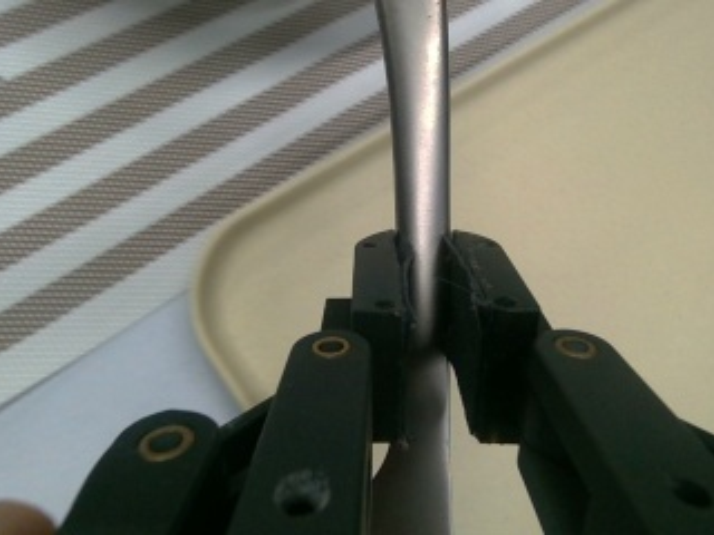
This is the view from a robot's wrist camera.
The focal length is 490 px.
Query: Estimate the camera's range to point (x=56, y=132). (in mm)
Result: approximately 171 millimetres
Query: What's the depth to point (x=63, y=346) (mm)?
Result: approximately 161 millimetres
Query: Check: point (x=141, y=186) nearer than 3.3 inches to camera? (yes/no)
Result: no
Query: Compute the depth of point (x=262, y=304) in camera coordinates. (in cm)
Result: approximately 17.3 centimetres
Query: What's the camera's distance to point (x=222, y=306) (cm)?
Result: approximately 16.7 centimetres
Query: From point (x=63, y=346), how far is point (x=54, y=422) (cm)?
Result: approximately 2.4 centimetres
